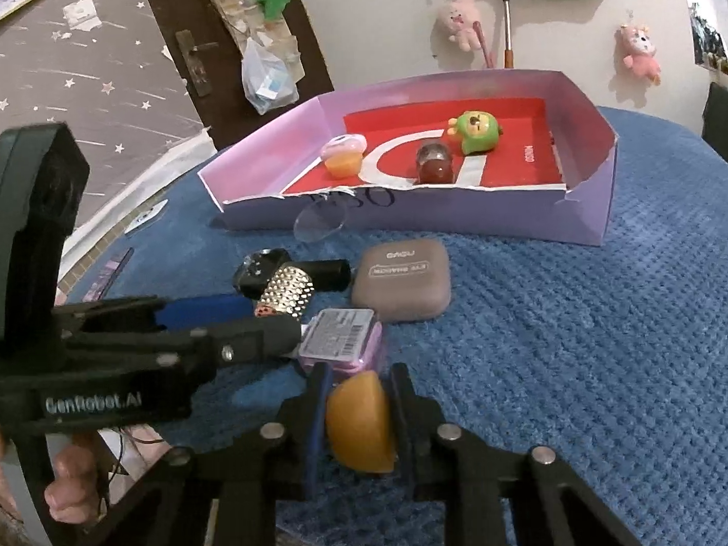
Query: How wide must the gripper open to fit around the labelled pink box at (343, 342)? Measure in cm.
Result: 3.5
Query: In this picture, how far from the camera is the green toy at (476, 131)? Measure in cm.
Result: 23.8
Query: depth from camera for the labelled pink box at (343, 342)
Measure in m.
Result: 0.130
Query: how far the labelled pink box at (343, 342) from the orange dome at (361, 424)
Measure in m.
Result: 0.046
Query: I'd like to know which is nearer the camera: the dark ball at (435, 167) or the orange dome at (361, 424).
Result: orange dome
